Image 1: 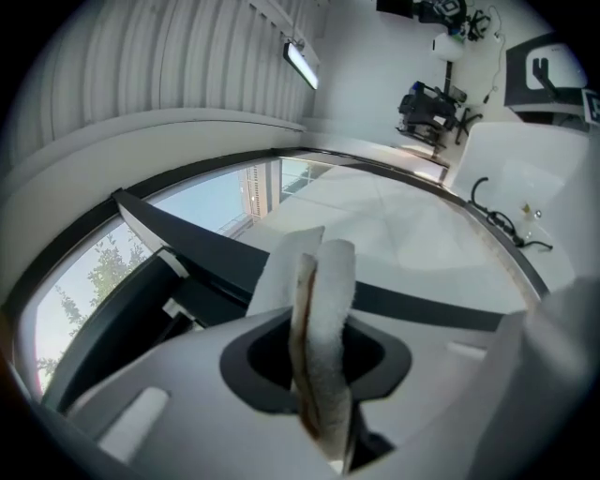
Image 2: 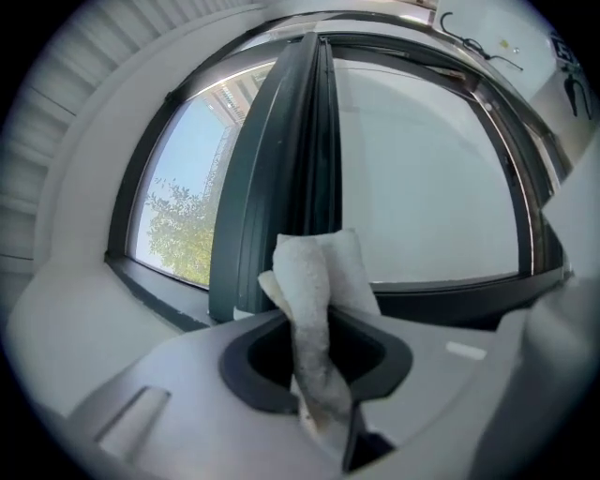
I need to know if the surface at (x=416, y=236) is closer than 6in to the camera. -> No
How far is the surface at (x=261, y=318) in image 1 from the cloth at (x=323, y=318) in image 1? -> Around 1.5in
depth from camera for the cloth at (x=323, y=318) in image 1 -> Around 3.2in
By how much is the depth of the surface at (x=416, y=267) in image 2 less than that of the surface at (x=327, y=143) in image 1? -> 64.2in
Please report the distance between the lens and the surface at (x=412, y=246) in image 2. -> Around 8.1in
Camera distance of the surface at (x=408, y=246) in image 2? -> Around 8.2in
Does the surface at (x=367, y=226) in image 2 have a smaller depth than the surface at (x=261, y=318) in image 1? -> No
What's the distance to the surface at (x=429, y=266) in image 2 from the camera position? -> Around 7.8in
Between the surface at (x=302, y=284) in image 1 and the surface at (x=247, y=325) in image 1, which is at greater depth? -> The surface at (x=302, y=284) in image 1
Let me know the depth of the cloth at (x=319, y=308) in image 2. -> Around 3.5in
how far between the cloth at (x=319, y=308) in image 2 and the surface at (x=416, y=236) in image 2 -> Around 9.0in
